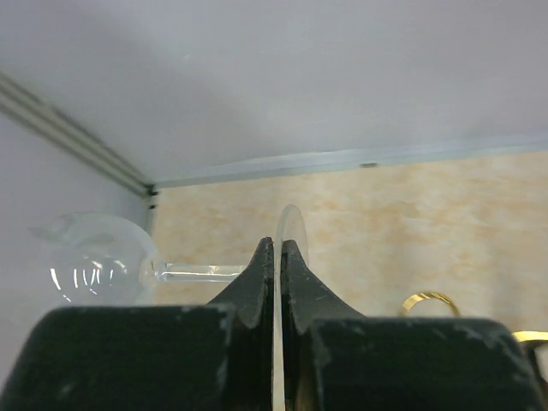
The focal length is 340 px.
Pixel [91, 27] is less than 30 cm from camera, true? no
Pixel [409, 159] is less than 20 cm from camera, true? no
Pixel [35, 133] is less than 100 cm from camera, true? yes
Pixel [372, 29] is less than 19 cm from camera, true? no
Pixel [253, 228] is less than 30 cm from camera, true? no
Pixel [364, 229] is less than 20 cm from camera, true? no
